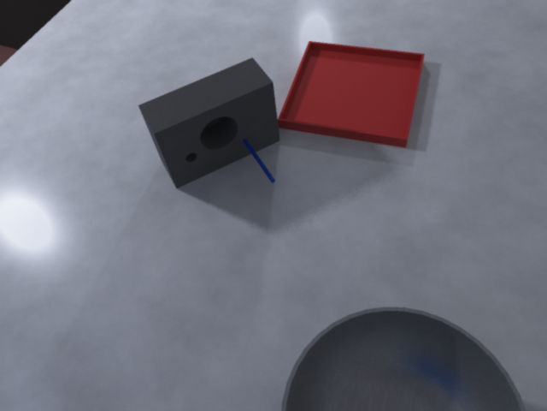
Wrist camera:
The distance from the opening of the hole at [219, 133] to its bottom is 33 millimeters.
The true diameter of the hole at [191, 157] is 12 millimeters.
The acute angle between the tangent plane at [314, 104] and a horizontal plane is 0 degrees.
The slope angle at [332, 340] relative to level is 73 degrees.
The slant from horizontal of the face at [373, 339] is 58 degrees.
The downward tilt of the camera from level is 54 degrees.
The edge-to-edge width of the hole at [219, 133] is 41 millimeters.
